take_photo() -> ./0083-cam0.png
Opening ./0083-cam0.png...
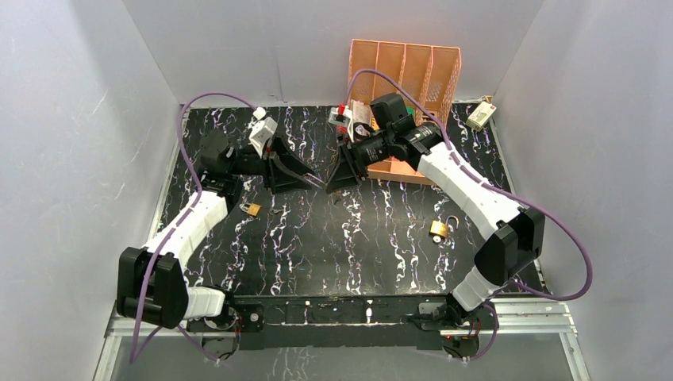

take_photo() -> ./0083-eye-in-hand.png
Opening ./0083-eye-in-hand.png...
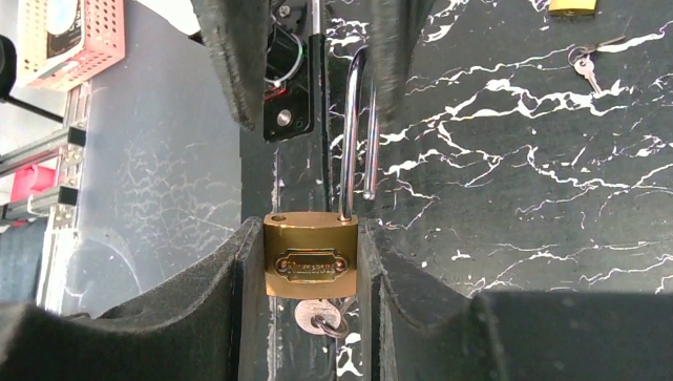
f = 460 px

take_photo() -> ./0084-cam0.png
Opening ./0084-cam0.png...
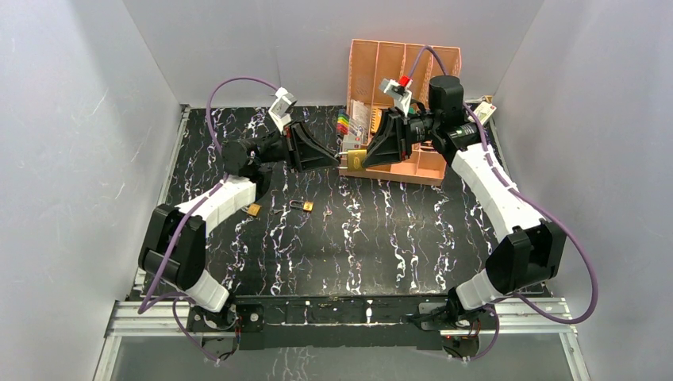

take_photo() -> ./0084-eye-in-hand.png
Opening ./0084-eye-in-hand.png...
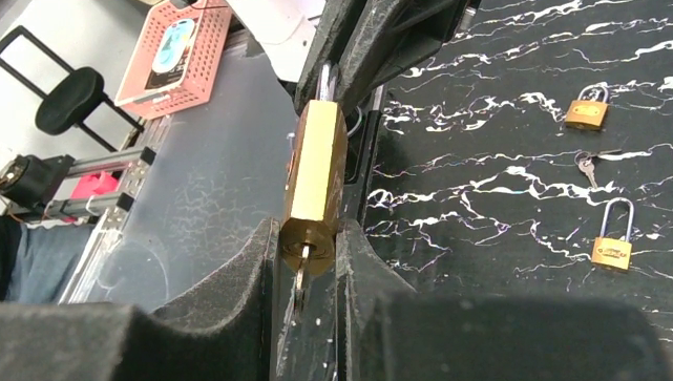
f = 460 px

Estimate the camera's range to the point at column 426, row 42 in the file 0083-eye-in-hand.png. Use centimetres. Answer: 46.6 cm
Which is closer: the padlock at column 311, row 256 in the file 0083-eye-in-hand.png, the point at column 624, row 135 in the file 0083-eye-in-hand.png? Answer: the padlock at column 311, row 256 in the file 0083-eye-in-hand.png
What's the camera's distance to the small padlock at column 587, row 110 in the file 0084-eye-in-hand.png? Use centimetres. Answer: 49.7 cm
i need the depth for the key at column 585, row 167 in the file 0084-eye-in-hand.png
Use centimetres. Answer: 47.6 cm
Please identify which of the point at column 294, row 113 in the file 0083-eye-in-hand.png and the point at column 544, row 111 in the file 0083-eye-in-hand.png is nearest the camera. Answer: the point at column 544, row 111 in the file 0083-eye-in-hand.png
